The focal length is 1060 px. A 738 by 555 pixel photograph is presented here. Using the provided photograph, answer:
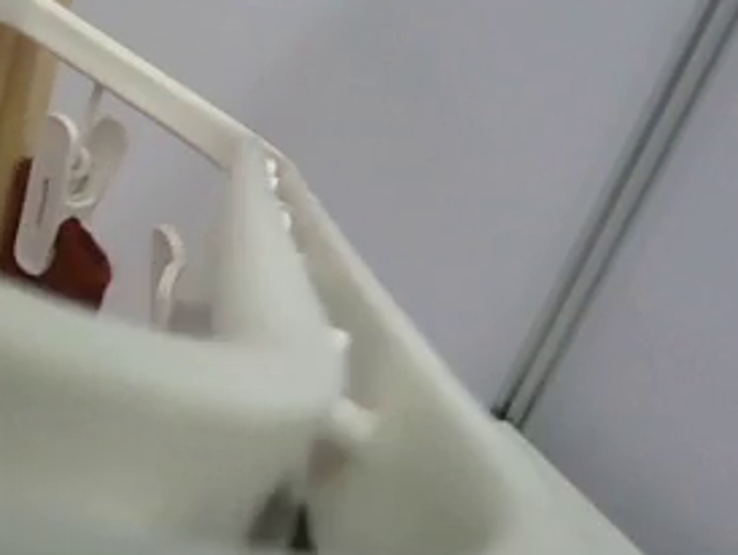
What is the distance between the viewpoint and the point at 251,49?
678mm

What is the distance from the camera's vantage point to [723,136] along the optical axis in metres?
0.92

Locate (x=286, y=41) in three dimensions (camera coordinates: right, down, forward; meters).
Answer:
(-0.055, -0.153, 0.690)

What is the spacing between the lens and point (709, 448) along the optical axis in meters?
0.94

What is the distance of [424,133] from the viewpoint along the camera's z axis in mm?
808

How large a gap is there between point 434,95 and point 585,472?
1.387 ft

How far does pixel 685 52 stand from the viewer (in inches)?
36.49

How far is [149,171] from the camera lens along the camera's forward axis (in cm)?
67.6

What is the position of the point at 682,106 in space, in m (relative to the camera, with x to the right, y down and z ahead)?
(0.257, -0.143, 0.941)

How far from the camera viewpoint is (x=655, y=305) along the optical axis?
972mm

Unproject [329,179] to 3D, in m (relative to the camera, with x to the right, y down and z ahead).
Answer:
(-0.031, -0.071, 0.778)

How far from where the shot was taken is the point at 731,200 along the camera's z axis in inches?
36.28

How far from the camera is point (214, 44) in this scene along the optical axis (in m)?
0.66
